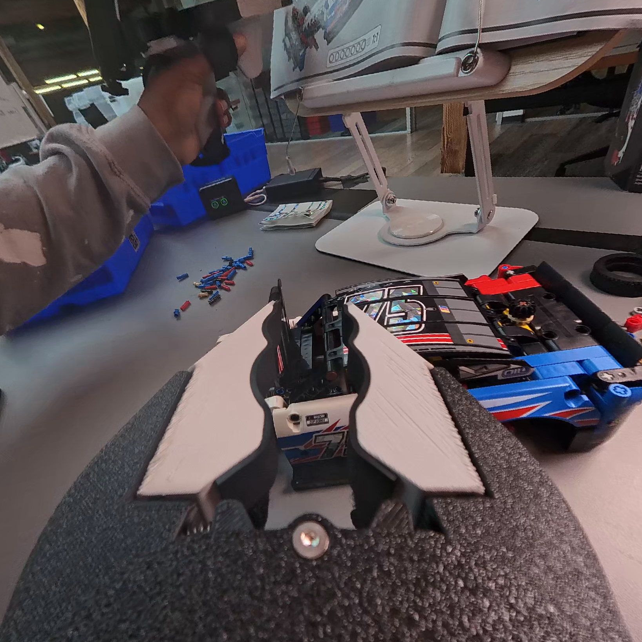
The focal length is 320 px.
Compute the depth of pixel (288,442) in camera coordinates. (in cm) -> That's 17.8 cm.
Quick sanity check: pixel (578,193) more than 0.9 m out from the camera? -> Nope
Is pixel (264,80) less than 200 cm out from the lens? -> Nope
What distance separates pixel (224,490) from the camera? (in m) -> 0.062 m or so.
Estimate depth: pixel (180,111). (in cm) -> Depth: 32.6 cm.
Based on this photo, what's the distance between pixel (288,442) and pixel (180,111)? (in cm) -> ~34.0 cm
